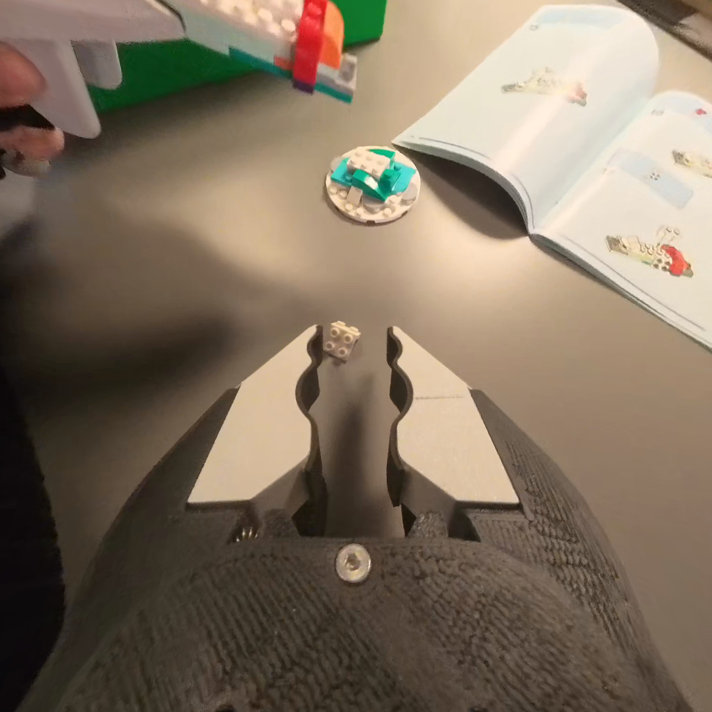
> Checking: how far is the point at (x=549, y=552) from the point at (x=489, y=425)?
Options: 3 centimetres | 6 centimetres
3 centimetres
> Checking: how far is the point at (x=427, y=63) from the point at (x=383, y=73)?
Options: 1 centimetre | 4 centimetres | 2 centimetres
4 centimetres
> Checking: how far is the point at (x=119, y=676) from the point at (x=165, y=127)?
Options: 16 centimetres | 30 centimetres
30 centimetres
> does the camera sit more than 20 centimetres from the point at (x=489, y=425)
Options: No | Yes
No
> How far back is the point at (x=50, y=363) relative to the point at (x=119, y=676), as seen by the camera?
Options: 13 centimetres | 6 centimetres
13 centimetres
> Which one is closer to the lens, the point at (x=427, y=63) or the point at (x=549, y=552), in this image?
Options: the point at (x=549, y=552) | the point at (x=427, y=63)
the point at (x=549, y=552)
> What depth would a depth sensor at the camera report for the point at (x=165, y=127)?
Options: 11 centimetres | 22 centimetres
22 centimetres
